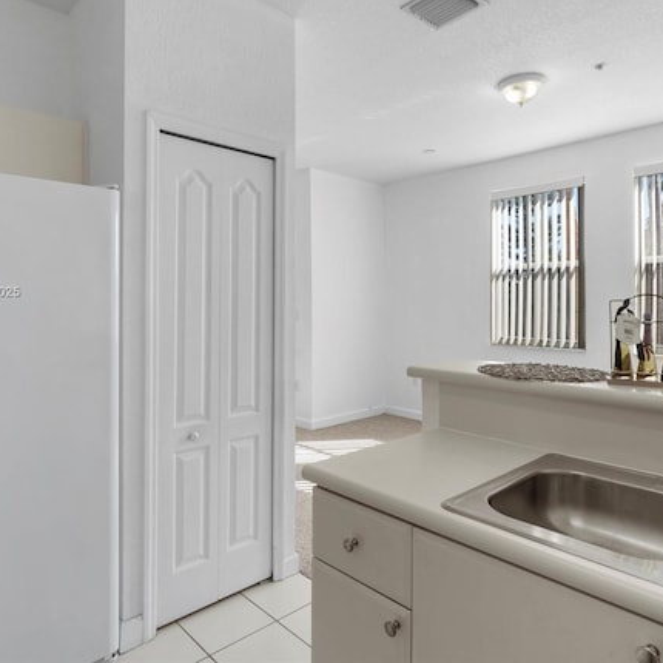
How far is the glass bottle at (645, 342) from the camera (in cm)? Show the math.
Opposite edges: (646, 314), (646, 378)
Actual size: about 18.4 cm
Size in pixels = 378 - 314 = 64 px
Focal length: about 530 px
Distance = focal length * actual size / size in pixels = 530 * 18.4 / 64 = 152.4 cm
